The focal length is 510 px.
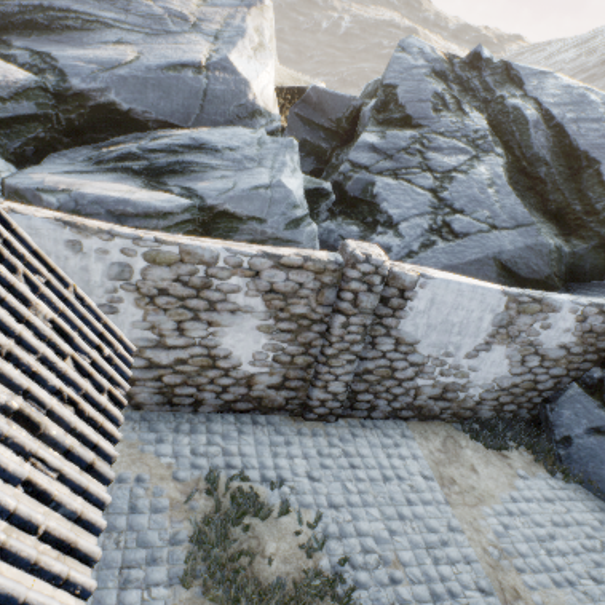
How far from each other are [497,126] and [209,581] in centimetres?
1399

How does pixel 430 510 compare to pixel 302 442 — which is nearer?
pixel 430 510

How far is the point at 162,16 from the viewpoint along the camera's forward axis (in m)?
17.3

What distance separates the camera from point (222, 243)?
25.1 ft

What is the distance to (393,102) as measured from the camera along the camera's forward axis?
15995 millimetres

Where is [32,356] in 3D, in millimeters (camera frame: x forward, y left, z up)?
(3519, 1731, -345)

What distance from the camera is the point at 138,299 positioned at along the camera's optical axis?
758 centimetres

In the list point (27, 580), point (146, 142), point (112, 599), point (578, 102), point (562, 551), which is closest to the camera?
point (27, 580)

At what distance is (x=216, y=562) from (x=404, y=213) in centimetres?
867

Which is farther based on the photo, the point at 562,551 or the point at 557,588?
the point at 562,551

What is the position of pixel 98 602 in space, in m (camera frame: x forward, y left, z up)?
(5.76, 2.14, -3.19)

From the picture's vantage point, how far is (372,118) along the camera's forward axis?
15.9 m

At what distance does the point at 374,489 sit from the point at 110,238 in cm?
536

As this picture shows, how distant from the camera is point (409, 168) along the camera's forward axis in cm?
1343

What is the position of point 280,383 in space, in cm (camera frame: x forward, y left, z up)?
(878, 34, -137)

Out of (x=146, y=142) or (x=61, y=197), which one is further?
(x=146, y=142)

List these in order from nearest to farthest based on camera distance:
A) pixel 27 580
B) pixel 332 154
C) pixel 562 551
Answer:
pixel 27 580
pixel 562 551
pixel 332 154

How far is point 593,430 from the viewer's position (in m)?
9.47

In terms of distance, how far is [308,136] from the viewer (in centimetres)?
1907

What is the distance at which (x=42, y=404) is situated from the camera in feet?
10.9

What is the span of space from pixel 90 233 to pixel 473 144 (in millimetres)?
10785

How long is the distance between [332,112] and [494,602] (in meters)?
15.9

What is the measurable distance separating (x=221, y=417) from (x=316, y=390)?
1655 millimetres
